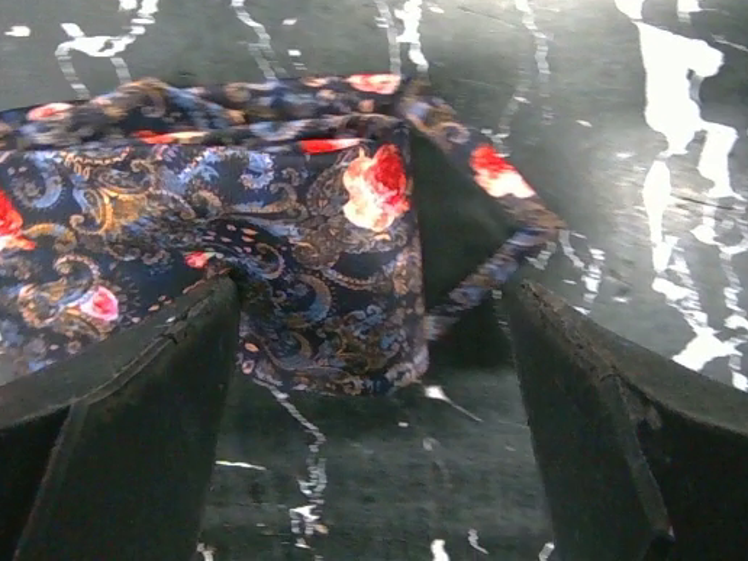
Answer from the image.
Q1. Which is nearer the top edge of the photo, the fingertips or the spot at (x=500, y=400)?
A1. The fingertips are nearer the top of the photo than the spot at (x=500, y=400).

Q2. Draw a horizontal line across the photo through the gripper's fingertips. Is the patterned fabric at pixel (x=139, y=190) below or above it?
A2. The patterned fabric at pixel (x=139, y=190) appears above the gripper's fingertips in the photo.

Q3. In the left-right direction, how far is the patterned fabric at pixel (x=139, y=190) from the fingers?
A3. Maybe 4.5 cm to the left.

